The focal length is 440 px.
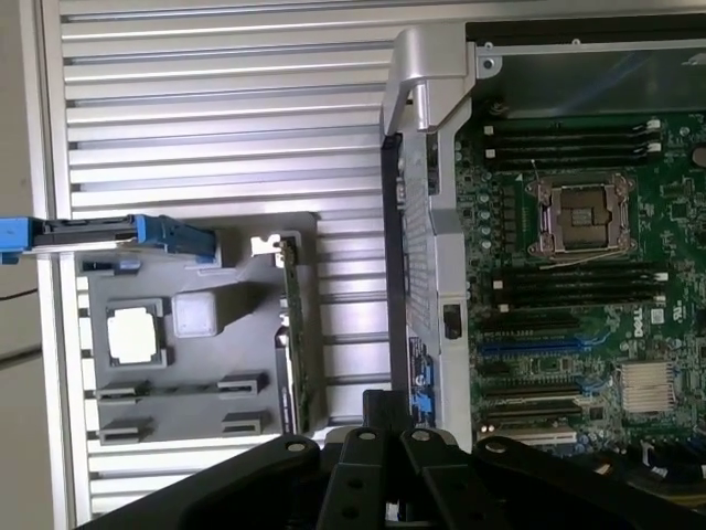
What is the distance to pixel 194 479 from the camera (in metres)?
0.092

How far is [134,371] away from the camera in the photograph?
40.8 centimetres

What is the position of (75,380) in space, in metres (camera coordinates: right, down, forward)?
(-0.268, 0.107, 0.416)

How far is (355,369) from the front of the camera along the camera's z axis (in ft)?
1.372

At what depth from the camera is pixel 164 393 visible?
0.407 meters

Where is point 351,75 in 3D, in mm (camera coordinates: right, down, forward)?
(-2, -184, 412)

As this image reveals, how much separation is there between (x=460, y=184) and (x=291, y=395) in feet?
0.761

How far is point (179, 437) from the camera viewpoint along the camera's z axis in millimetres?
412

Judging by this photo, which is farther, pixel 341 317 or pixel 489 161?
pixel 341 317

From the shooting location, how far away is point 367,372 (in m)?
0.418

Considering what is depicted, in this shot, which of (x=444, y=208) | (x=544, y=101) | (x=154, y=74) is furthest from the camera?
(x=154, y=74)

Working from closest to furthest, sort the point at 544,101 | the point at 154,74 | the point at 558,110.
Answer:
the point at 544,101 → the point at 558,110 → the point at 154,74

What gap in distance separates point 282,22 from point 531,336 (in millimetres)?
374

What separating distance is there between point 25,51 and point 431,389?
48.0 cm

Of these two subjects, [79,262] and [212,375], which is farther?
[212,375]

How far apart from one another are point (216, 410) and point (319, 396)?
0.322ft

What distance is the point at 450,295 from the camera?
0.805ft

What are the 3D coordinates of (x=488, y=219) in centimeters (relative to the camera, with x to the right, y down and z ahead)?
(12.1, -4.5, 39.1)

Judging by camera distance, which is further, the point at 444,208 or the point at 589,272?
the point at 589,272

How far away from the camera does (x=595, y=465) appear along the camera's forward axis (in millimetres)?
377

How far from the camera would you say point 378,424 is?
0.443ft

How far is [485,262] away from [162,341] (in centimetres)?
30.8

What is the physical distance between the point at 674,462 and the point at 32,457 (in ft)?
5.032
